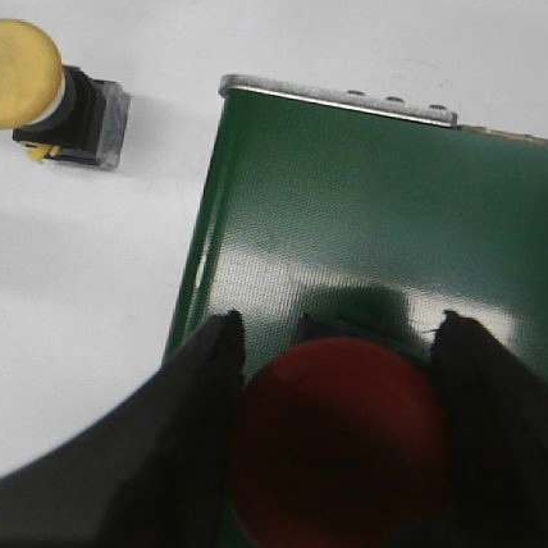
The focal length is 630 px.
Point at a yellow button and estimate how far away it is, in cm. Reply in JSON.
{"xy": [4, 69], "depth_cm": 20.7}
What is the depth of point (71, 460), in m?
0.074
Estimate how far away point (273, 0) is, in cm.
28.9
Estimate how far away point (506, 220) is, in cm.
20.2
